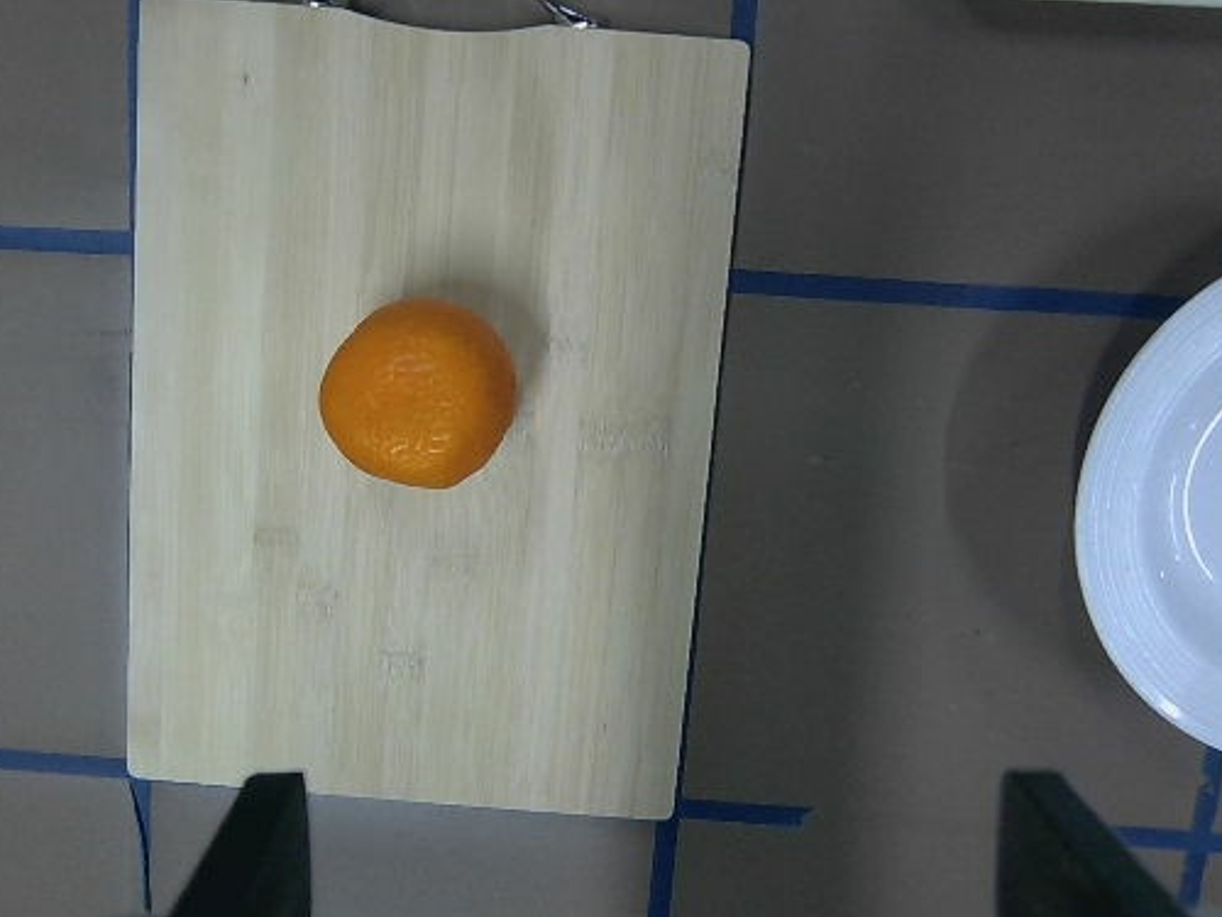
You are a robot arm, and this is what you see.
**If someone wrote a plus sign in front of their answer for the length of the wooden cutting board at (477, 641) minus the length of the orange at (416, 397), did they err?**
No

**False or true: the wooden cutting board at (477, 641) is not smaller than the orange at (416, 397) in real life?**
True

